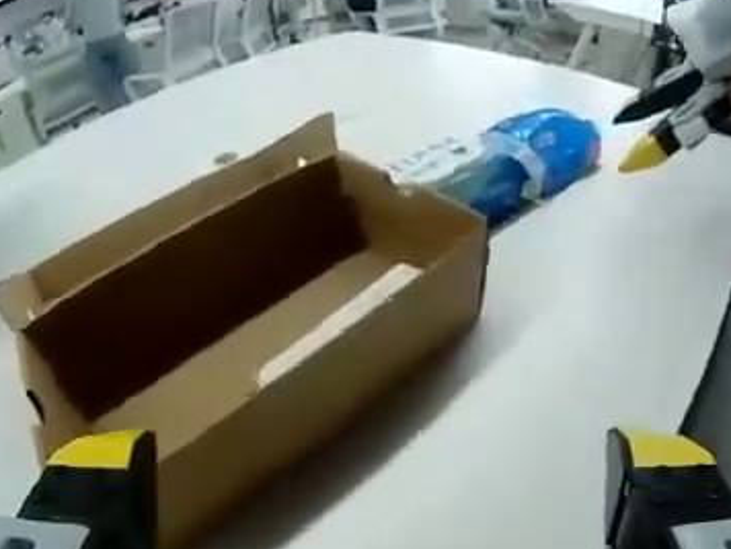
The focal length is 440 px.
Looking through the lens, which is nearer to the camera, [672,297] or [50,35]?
[672,297]

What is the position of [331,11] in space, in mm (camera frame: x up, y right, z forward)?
(2560, -343, 3717)

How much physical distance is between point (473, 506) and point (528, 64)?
869mm

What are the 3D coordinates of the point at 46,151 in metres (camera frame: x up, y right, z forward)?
(0.271, -0.739, 0.779)

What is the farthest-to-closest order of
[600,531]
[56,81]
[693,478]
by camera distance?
1. [56,81]
2. [600,531]
3. [693,478]

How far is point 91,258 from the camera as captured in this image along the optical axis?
37.5 centimetres

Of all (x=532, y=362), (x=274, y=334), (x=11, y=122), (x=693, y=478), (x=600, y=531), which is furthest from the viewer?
(x=11, y=122)

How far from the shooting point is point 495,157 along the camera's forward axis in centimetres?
38.2

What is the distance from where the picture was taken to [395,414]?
0.269 metres

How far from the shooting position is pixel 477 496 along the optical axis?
22.2cm

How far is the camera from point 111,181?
577mm

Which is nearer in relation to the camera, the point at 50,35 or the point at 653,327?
the point at 653,327

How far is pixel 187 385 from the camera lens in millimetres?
297

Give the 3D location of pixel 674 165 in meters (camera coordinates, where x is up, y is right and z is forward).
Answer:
(0.140, 0.413, 0.464)

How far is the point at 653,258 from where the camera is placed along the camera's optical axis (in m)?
0.344

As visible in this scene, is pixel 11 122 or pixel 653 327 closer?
pixel 653 327

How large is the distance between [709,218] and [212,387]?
520 millimetres

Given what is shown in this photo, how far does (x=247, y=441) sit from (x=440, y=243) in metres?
0.193

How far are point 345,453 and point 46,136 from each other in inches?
128.26

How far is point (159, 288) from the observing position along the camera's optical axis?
29.1 cm

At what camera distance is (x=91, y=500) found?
72 mm

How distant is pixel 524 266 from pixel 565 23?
4367mm

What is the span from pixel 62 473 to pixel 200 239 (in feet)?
0.783
